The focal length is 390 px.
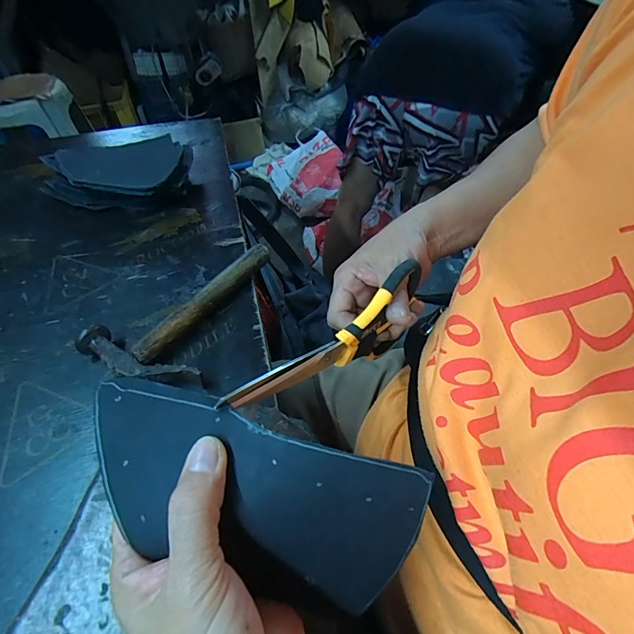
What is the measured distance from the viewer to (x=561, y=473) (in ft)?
0.47

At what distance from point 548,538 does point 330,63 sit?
1869 mm

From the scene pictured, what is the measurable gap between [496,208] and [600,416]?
25.7 cm

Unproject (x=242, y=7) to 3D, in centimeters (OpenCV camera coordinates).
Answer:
(-27.9, -115.3, 143.8)

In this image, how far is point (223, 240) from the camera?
437 millimetres

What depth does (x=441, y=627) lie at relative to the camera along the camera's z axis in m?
0.23

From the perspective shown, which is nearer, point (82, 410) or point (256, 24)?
point (82, 410)

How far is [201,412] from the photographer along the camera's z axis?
0.19 metres

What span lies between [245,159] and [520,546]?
1.90 metres

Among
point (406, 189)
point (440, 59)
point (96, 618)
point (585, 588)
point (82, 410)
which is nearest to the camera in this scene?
point (585, 588)

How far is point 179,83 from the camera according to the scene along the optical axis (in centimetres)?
183.1

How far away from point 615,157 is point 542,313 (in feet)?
0.24

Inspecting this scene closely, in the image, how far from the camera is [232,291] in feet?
1.23

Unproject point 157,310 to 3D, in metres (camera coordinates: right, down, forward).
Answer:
(-0.157, -0.006, 0.380)

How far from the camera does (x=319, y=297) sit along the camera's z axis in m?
0.93

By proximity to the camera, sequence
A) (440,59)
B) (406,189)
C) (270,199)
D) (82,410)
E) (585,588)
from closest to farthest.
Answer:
(585,588) → (82,410) → (440,59) → (406,189) → (270,199)

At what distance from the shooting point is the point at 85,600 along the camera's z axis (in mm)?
217

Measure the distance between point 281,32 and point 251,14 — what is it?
5.15 inches

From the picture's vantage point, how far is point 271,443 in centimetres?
18.3

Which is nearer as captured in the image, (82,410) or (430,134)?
(82,410)

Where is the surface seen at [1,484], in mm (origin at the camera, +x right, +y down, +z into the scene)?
(-229, 121, 280)

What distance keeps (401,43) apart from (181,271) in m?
0.79

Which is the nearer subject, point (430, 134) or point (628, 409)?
point (628, 409)
